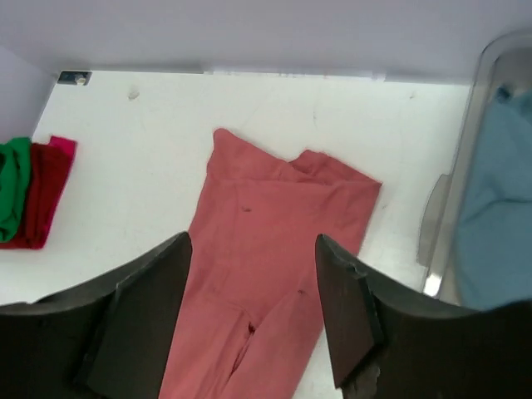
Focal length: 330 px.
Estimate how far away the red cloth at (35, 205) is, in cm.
63.2
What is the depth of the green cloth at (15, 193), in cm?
60.1
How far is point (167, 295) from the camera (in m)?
0.116
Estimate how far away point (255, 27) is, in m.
0.431
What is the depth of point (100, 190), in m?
0.585
